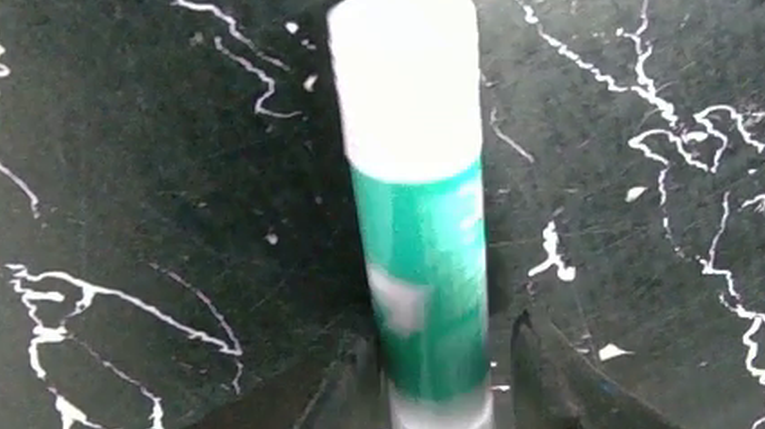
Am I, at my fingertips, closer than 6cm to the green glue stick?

Yes

